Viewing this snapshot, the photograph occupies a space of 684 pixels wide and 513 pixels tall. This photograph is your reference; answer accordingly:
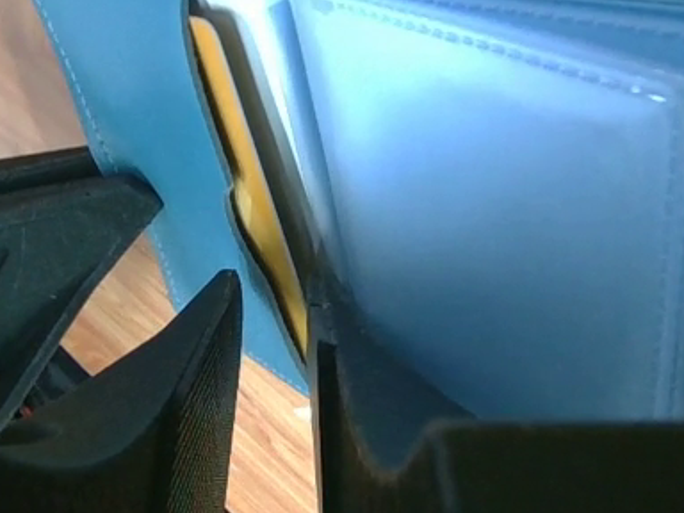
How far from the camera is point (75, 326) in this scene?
1.032 ft

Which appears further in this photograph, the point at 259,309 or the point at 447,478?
the point at 259,309

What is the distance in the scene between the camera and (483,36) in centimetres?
7.8

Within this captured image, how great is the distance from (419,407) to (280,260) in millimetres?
63

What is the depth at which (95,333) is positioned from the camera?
0.299 m

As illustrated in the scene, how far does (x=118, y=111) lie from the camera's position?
15.8cm

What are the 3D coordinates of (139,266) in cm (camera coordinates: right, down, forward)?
(-6.1, 0.3, 22.9)

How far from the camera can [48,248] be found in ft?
0.572

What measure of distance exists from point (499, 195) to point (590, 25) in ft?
0.071

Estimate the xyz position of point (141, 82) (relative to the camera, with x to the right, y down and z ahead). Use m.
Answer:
(-0.038, -0.033, 0.143)

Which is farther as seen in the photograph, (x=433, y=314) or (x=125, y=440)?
(x=433, y=314)

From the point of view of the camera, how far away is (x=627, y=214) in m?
0.074

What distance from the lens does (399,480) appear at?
1.71 inches

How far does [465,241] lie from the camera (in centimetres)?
9.6

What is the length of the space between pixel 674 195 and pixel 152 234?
144 millimetres

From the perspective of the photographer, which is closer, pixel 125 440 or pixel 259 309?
pixel 125 440

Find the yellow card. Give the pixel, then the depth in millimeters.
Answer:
(237, 155), 135 millimeters
